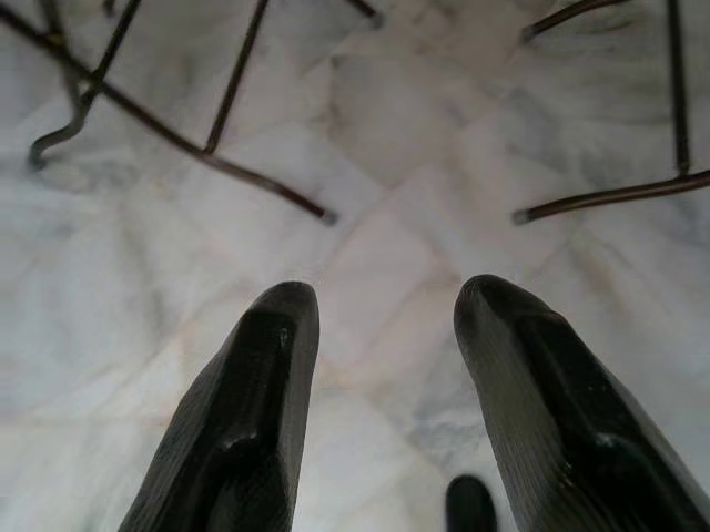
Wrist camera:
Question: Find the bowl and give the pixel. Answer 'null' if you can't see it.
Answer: null

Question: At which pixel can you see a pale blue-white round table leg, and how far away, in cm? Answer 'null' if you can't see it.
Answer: null

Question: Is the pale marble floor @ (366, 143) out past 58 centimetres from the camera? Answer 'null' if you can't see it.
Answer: yes

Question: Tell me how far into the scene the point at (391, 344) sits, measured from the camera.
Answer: 75.0 centimetres

